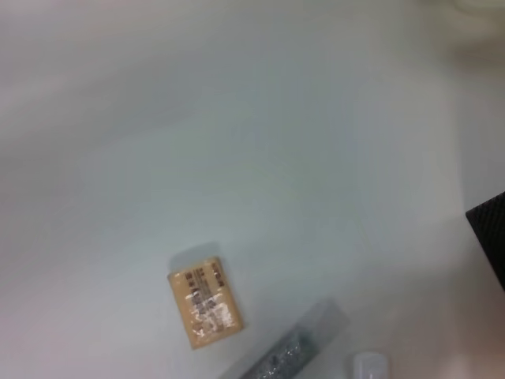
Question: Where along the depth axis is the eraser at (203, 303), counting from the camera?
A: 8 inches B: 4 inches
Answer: A

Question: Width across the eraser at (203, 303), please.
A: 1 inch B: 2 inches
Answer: A

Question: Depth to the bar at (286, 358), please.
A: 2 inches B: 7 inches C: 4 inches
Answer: B

